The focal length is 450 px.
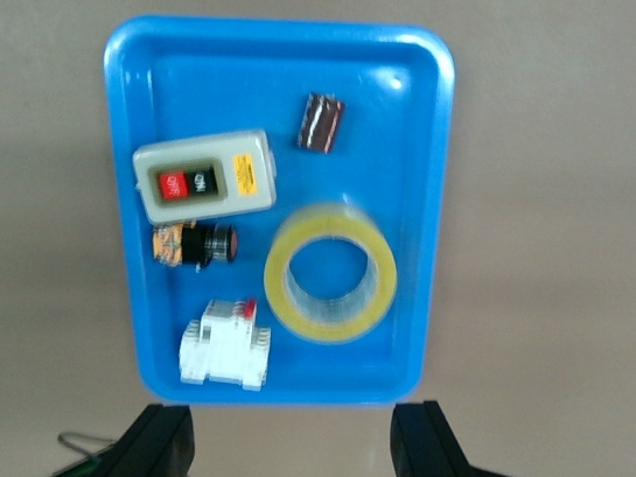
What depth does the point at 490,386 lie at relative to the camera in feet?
1.522

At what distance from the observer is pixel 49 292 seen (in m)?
0.420

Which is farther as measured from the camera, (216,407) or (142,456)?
(216,407)

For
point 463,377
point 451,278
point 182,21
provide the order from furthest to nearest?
1. point 463,377
2. point 451,278
3. point 182,21

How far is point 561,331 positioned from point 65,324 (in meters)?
0.488

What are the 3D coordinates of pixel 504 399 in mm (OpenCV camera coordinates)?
(198, 171, 469)

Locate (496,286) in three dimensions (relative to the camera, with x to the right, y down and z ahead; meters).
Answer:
(0.171, 0.046, 0.430)

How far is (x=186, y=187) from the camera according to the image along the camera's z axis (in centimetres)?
34.1

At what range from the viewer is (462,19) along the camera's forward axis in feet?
1.186

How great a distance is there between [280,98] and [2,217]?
266 mm

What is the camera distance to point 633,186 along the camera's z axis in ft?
1.327

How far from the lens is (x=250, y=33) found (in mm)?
339

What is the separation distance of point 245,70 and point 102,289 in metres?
0.239

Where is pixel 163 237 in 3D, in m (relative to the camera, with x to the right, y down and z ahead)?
(-0.129, -0.001, 0.378)

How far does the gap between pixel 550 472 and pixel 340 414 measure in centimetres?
25.7

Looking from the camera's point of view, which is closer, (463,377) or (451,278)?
(451,278)

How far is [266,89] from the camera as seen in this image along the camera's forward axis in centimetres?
37.3

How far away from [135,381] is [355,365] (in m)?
0.222

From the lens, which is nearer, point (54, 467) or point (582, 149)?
point (582, 149)

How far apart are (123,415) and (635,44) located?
22.91 inches

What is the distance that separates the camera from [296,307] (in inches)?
15.23

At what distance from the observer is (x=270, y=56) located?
0.363 meters

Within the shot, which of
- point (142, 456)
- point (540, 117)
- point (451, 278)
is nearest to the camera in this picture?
point (142, 456)
